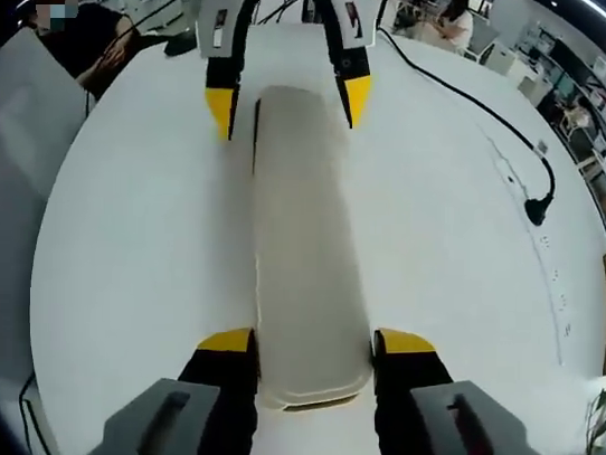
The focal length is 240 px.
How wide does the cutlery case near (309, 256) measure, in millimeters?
52 millimeters
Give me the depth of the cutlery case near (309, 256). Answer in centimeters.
12.0 centimeters
